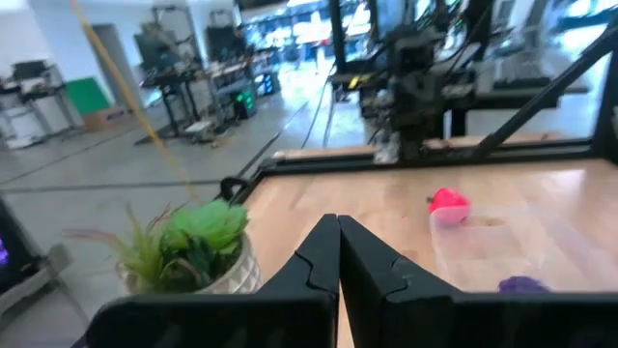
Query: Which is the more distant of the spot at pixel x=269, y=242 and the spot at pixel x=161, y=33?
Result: spot at pixel x=161, y=33
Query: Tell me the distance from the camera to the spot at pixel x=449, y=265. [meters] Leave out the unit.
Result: 0.42
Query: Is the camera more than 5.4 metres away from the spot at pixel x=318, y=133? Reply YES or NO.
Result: NO
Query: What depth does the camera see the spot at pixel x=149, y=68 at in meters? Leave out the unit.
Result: 3.83
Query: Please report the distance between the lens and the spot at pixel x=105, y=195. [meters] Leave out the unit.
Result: 3.02
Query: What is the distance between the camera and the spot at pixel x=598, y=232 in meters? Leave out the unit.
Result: 0.43
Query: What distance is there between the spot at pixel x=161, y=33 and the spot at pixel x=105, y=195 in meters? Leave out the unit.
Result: 2.12
